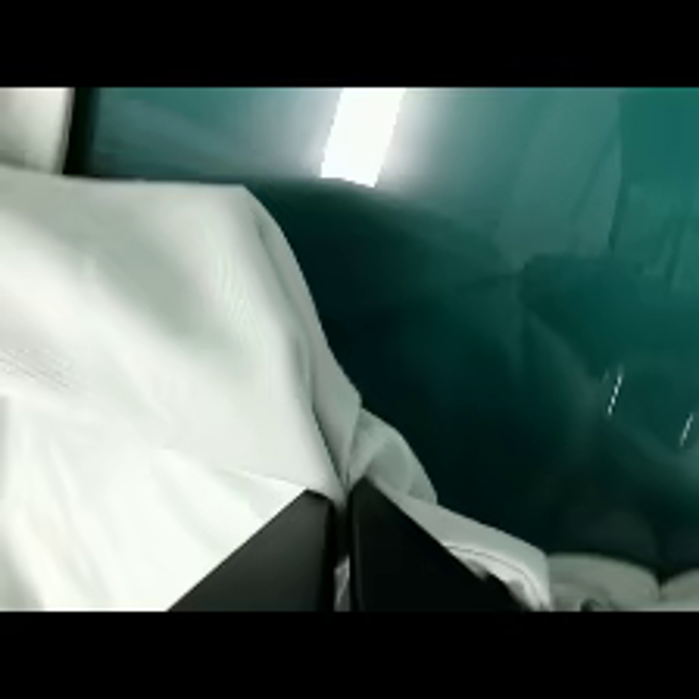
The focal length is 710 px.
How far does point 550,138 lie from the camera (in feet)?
0.723

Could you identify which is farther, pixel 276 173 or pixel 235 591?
pixel 276 173

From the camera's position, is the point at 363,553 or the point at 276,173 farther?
the point at 276,173

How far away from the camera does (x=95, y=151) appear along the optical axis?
27.6 centimetres

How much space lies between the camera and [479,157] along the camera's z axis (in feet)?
0.752

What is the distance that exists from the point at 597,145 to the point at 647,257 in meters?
0.038

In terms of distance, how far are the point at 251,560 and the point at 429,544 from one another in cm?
3.1

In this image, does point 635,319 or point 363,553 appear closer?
point 363,553

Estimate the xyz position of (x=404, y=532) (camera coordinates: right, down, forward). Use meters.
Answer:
(0.018, 0.026, 0.131)

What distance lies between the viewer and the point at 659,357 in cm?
22.9

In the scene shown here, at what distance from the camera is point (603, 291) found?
8.99 inches

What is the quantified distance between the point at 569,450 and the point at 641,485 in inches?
1.00

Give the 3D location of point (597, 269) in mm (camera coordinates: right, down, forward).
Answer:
(93, -38, 227)

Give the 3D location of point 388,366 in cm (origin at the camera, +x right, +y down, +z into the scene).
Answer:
(3.1, -0.8, 26.2)

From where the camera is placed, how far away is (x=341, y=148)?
244 mm

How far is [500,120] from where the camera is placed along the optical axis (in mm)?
224

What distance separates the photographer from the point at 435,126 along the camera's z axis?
0.759 feet

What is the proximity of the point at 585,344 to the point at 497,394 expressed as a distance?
0.110 ft

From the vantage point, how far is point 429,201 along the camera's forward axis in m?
0.239

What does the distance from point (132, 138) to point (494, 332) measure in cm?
15.1

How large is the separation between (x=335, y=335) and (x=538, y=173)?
0.289 feet
